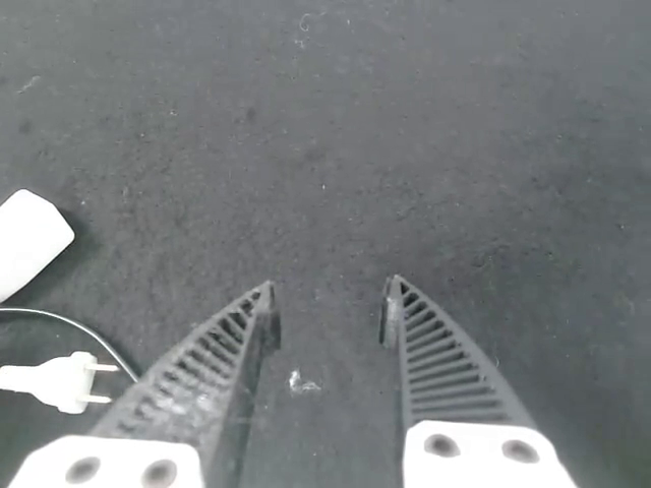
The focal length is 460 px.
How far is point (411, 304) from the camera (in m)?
0.119
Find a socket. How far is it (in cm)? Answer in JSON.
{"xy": [25, 239], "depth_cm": 22.3}
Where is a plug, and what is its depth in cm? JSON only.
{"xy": [56, 381], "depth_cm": 19.0}
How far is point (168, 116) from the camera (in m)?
0.251
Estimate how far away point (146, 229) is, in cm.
22.4
